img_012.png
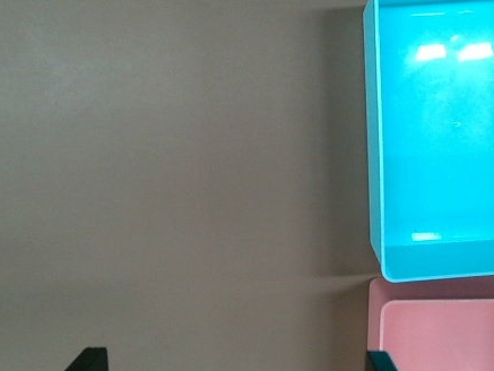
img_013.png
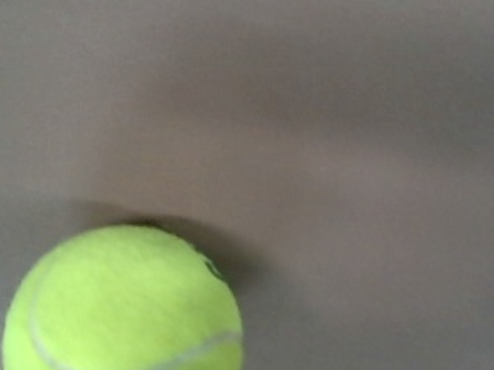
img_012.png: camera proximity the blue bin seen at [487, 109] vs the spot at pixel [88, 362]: the spot at pixel [88, 362]
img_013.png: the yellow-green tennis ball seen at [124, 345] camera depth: 147 mm
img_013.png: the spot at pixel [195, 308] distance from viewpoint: 159 mm
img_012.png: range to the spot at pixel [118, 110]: 536 mm
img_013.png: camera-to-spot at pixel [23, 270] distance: 206 mm
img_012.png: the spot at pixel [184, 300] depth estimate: 569 mm
